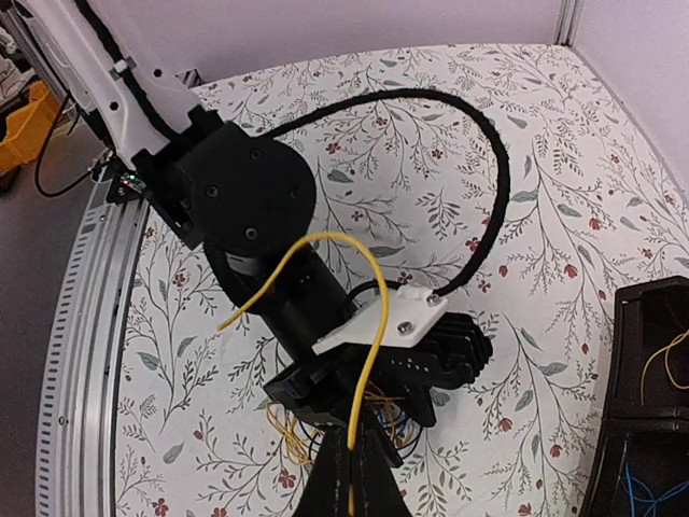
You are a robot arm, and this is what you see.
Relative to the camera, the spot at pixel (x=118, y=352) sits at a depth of 13 inches.
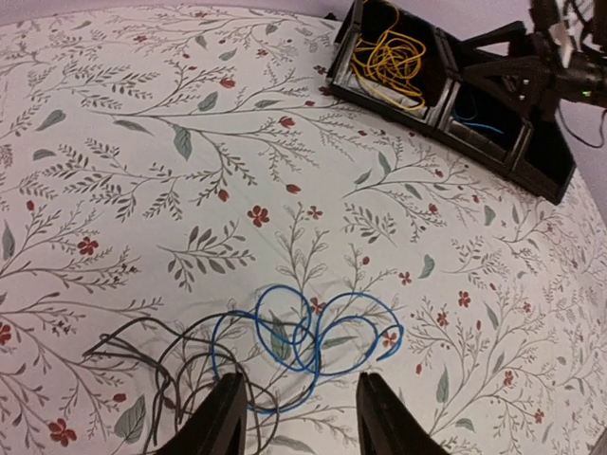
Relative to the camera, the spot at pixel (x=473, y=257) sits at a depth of 12 inches.
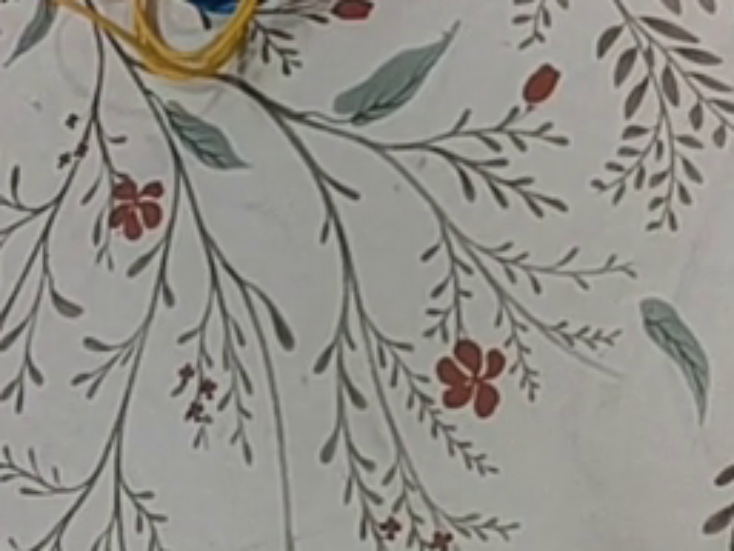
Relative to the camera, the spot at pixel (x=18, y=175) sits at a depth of 9 inches.
